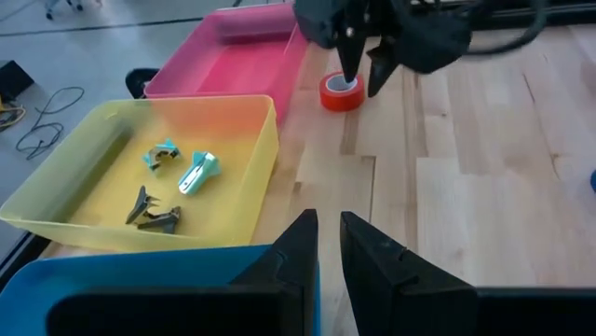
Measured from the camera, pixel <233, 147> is 0.38 metres away.
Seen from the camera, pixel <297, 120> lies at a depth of 0.39 metres.
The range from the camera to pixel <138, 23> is 3.46 metres.
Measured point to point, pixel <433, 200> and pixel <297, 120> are 0.19 metres apart.
